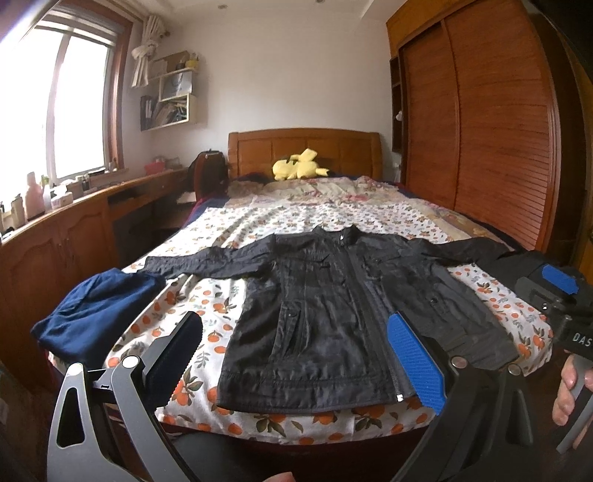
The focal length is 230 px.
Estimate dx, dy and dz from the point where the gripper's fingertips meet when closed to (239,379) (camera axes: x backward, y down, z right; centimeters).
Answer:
(-13.9, 14.2, -7.4)

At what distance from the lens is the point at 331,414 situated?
245mm

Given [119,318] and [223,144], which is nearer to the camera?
[119,318]

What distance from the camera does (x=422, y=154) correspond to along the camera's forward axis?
4.781 ft

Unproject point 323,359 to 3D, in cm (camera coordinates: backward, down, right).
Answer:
(-31.8, 16.7, 4.4)

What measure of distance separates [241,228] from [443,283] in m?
0.747

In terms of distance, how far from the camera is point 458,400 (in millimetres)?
46

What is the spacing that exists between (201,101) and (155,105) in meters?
0.484

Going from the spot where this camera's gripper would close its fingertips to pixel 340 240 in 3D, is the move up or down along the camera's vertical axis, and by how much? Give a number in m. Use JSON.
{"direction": "up", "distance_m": 0.069}

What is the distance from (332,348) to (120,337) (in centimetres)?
39.4

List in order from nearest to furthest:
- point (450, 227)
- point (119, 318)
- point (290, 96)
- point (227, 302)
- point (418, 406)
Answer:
1. point (418, 406)
2. point (119, 318)
3. point (227, 302)
4. point (450, 227)
5. point (290, 96)

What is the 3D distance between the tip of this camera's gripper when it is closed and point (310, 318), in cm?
31.2

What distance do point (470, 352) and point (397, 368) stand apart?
0.149 meters

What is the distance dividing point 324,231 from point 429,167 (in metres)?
1.163

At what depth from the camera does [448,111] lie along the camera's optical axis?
3.324 ft

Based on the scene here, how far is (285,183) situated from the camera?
5.912 feet

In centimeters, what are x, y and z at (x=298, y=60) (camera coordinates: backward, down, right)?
(-169.3, -188.1, 4.2)

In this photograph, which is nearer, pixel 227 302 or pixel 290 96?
pixel 227 302

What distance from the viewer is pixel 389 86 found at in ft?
5.887

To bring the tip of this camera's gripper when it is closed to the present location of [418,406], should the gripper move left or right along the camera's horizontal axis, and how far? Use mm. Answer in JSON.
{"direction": "right", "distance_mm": 181}

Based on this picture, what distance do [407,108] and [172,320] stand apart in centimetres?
212.5

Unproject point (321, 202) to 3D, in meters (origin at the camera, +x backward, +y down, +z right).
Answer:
(-1.354, -0.285, 0.159)

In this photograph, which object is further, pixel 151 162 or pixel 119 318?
pixel 151 162

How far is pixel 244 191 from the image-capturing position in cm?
171.1

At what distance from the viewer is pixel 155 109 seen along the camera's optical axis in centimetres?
161.7

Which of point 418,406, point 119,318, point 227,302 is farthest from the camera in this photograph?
point 227,302

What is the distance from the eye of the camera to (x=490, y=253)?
0.569m
